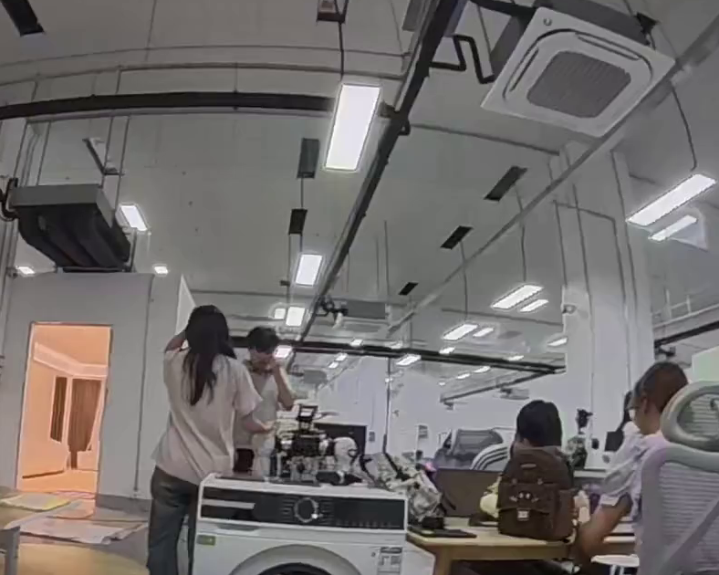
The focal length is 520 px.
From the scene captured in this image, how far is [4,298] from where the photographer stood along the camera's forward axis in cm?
552.0

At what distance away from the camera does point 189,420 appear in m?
2.283

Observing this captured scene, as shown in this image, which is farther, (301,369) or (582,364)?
(301,369)

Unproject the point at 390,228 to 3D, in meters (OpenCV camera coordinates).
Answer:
(0.552, -1.014, 9.150)

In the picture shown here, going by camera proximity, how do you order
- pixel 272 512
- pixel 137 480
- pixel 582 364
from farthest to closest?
pixel 582 364 > pixel 137 480 > pixel 272 512

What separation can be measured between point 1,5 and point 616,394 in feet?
27.113

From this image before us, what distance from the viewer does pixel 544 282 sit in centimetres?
772.1

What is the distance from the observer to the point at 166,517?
2.113 meters

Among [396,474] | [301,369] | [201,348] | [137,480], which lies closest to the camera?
[396,474]

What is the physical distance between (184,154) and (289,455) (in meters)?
5.812

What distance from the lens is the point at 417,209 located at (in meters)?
8.872

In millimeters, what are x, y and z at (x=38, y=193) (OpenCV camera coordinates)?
(-3236, -1147, 4727)

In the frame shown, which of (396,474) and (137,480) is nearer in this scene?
(396,474)

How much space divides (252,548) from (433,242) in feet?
27.376

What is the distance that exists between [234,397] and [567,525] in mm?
1608

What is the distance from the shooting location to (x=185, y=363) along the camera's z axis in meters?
2.346

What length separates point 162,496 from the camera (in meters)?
2.156

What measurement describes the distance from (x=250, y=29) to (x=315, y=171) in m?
2.844

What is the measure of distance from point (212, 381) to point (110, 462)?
410.8cm

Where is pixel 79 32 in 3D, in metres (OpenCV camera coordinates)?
(-2.740, -3.008, 4.832)

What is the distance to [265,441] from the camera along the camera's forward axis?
2.525m

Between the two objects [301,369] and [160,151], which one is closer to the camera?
[160,151]

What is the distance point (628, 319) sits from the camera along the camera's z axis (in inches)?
259.52
